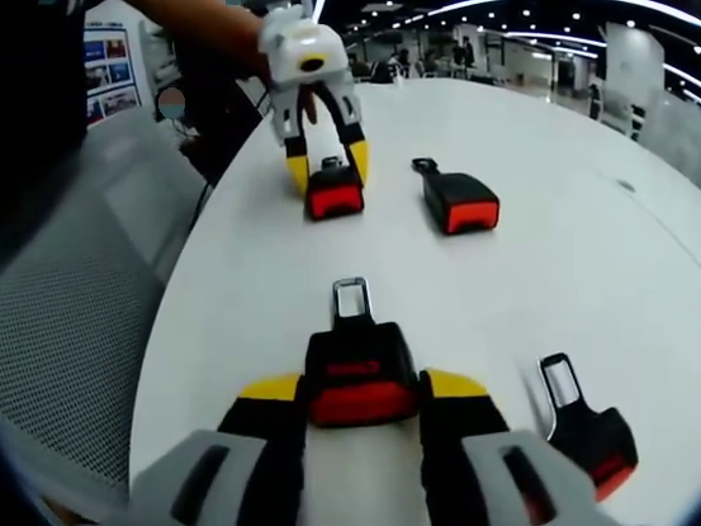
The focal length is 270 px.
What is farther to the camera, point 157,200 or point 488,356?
point 157,200

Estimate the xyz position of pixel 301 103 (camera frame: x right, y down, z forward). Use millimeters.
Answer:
(-55, -176, 254)

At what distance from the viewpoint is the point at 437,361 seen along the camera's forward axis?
13.0 centimetres

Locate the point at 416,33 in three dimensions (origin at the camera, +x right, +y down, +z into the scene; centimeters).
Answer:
(139.8, -490.2, 401.1)

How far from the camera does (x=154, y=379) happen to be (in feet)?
0.45

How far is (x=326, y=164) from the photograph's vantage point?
32.9 centimetres

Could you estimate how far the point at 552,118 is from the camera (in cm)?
51.6

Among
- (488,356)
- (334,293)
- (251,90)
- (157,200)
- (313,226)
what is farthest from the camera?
(251,90)

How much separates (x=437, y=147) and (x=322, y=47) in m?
0.23

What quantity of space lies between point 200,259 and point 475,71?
239.94 inches

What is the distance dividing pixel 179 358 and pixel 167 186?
0.823ft

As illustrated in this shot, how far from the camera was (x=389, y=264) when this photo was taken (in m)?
0.19

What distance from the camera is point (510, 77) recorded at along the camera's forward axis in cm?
377.3

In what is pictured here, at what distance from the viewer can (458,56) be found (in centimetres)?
399.8

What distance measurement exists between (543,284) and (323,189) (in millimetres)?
192

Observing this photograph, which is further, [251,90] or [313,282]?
[251,90]

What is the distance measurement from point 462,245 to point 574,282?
0.10 meters

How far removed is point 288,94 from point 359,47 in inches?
247.59

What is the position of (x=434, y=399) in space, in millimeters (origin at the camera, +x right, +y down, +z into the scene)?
(29, 48, 82)

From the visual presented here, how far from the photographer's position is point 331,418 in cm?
10.0

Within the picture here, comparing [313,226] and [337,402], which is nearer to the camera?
[337,402]

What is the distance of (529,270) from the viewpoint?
6.41 inches

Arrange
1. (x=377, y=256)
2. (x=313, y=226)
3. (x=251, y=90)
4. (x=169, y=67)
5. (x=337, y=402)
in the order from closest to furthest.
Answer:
(x=337, y=402) → (x=377, y=256) → (x=313, y=226) → (x=251, y=90) → (x=169, y=67)
